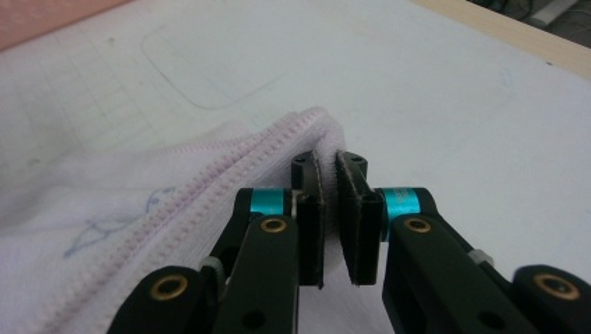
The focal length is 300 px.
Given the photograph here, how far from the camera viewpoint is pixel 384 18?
11.04 inches

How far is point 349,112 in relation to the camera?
21.6cm

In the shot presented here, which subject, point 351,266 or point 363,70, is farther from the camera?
point 363,70

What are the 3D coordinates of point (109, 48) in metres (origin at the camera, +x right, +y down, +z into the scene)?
(-0.177, -0.113, 0.286)

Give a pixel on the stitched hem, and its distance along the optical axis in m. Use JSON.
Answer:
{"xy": [211, 173], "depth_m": 0.157}

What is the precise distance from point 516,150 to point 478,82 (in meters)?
0.064

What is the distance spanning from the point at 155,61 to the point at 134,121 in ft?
0.238

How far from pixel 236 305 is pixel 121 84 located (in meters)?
0.263

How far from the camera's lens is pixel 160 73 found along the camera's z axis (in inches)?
10.16

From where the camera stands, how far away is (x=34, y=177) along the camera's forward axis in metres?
0.203

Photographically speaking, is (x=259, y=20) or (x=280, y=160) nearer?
(x=280, y=160)

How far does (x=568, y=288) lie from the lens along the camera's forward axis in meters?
0.053

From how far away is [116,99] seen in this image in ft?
0.797

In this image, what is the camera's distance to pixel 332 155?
129 mm

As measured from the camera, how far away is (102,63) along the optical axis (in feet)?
0.896

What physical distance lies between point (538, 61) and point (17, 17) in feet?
1.500

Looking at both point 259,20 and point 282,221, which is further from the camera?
point 259,20

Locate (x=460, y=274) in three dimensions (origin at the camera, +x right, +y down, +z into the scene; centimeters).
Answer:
(3.0, 2.0, 5.5)
